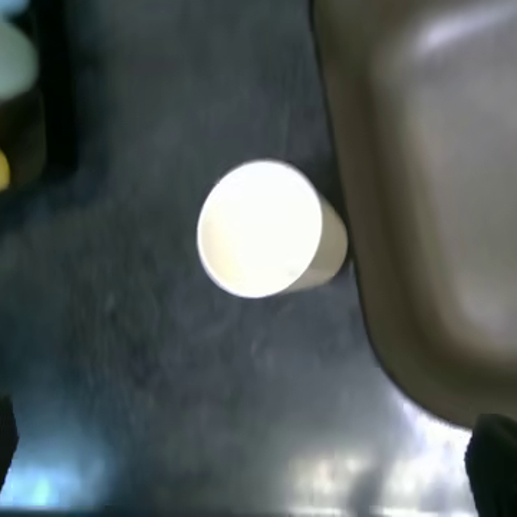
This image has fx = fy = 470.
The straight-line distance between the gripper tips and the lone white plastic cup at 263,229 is 0.183 meters.
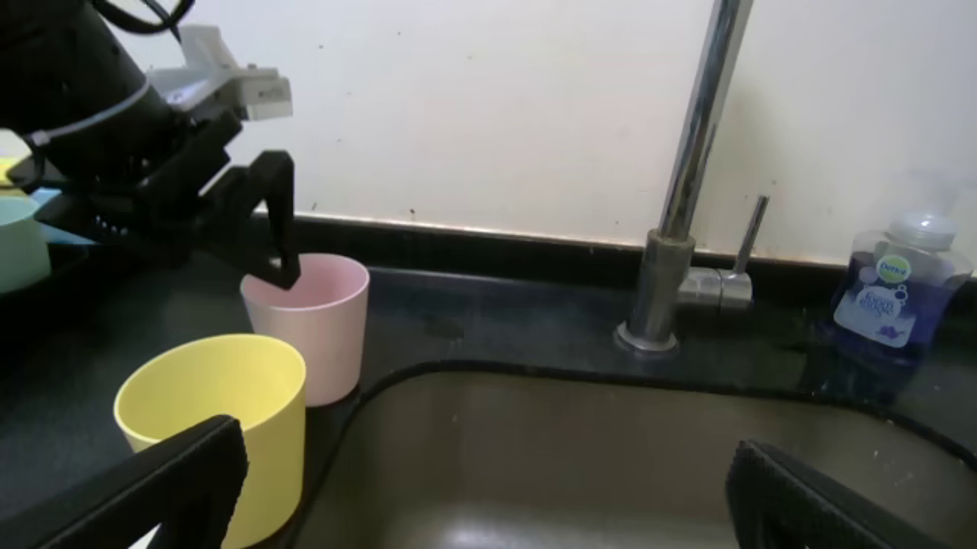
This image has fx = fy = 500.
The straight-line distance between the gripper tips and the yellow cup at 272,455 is 0.158 meters.
